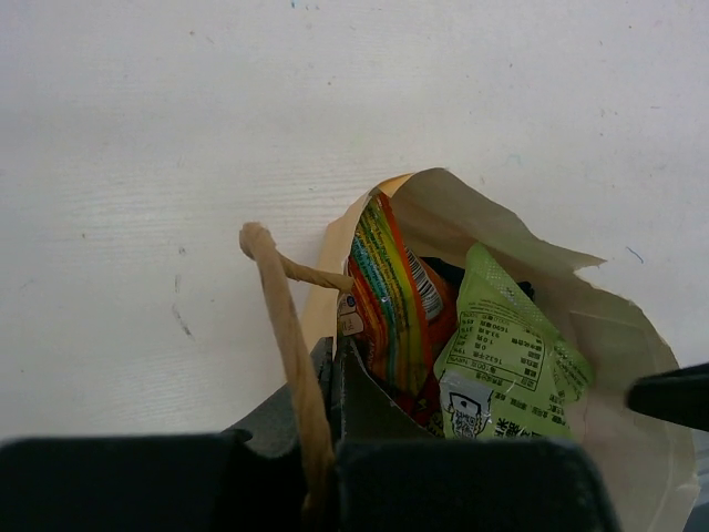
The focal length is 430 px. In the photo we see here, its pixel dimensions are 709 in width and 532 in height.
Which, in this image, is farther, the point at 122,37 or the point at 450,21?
the point at 450,21

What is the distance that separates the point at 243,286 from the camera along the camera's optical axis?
1.001ft

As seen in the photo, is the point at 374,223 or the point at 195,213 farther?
the point at 195,213

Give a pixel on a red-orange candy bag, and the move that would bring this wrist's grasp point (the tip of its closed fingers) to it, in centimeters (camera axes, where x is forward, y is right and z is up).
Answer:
[390,297], offset (1.5, 1.9, 1.4)

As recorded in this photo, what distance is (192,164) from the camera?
298 mm

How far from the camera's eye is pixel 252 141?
0.31 metres

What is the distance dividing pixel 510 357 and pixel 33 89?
0.32m

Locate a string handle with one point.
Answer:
(286, 333)

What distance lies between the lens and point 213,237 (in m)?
0.30

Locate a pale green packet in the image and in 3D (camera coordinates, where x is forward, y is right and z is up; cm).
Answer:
(504, 360), at (15.6, 5.2, -3.3)

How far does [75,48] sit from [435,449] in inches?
13.84

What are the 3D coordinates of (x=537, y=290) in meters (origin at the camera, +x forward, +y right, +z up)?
(0.191, 0.078, -0.009)

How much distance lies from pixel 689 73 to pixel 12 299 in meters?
0.60

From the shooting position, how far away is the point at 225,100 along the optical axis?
12.00 inches

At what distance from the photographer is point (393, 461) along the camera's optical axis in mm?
33

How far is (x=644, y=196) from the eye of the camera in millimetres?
403

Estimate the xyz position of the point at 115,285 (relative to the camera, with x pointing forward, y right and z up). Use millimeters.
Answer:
(283, -163, -10)

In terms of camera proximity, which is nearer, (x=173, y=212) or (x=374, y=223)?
(x=374, y=223)

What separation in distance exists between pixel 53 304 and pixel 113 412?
8.0cm

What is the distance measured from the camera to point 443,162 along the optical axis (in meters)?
0.35
